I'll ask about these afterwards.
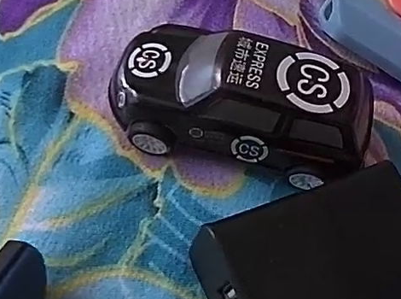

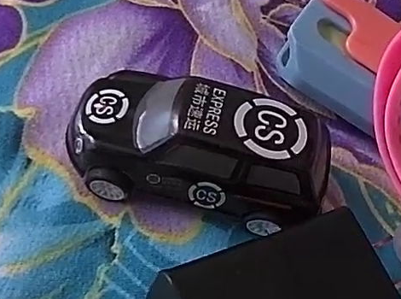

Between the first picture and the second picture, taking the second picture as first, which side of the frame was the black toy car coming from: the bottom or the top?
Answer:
The bottom
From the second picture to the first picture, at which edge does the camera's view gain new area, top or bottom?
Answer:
Bottom
